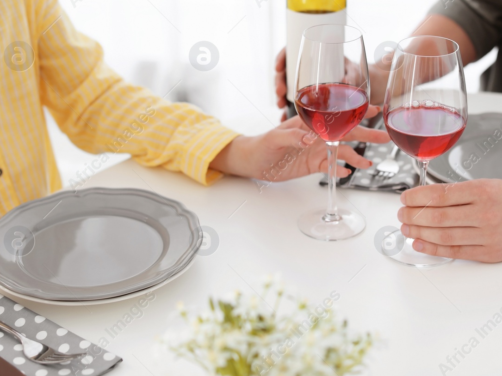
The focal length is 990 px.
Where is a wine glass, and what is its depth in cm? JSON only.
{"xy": [423, 115], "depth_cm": 110.3}
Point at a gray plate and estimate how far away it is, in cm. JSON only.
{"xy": [89, 243], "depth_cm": 114.2}
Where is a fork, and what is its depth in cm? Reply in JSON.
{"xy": [27, 343], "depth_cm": 97.8}
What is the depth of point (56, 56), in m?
1.469
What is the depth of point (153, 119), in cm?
138.8
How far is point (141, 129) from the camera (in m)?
1.372
